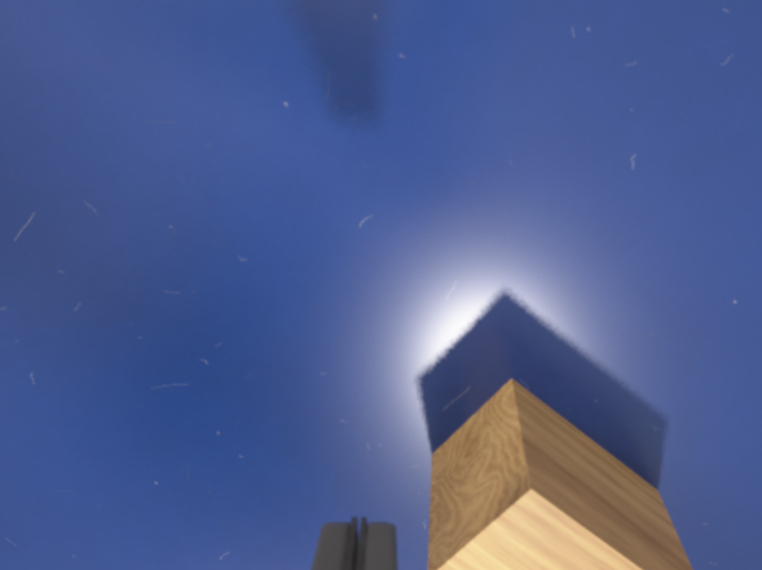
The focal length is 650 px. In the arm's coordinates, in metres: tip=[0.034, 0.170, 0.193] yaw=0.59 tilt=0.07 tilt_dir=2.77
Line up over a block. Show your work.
Block: at (545, 512)
Going straight down, the gripper lands at: (399, 308)
Gap right in the picture ≈ 0.043 m
Gap up in the picture ≈ -0.034 m
Picture right, in the arm's axes = (cos(yaw), sin(yaw)) = (cos(0.59), sin(0.59)) = (0.831, 0.556)
Picture up, in the arm's axes = (-sin(yaw), cos(yaw)) = (-0.556, 0.831)
Move = gap right × picture right + gap up × picture up = 0.043 × (0.831, 0.556) + (-0.034) × (-0.556, 0.831) = (0.055, -0.004) m
New position = tip + move = (0.034, 0.170) + (0.055, -0.004) = (0.089, 0.166) m
Length of the move = √(0.055² + (-0.004)²) = 0.055 m
Lined up before moving (within 0.02 m)? 0.055 ≥ 0.02, so no
